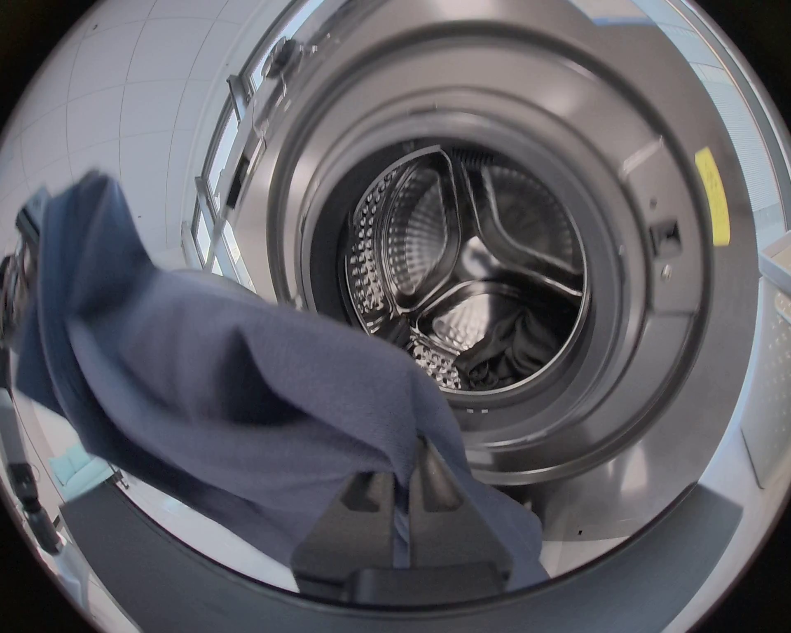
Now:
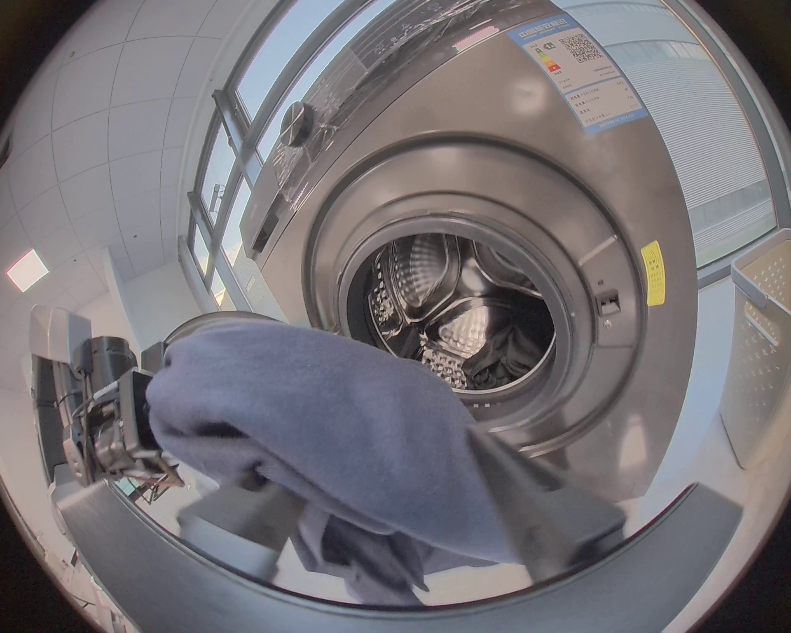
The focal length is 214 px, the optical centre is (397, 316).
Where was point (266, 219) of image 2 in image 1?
[239, 165]
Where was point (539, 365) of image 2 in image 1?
[562, 352]
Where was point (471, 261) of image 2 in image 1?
[473, 240]
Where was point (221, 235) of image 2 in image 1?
[221, 218]
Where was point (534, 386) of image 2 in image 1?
[552, 384]
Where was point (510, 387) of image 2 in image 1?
[518, 386]
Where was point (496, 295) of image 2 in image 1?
[500, 280]
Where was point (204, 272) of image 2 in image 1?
[205, 260]
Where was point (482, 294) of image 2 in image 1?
[484, 279]
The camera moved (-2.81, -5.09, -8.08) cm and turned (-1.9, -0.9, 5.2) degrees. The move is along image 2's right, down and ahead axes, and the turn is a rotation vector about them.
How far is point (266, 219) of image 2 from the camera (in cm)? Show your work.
Same point in image 1: (239, 165)
Lens distortion: too large to triangulate
Depth ≈ 30.1 cm
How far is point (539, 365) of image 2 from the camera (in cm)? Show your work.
Same point in image 1: (562, 352)
Lens distortion: too large to triangulate
Depth ≈ 27.1 cm
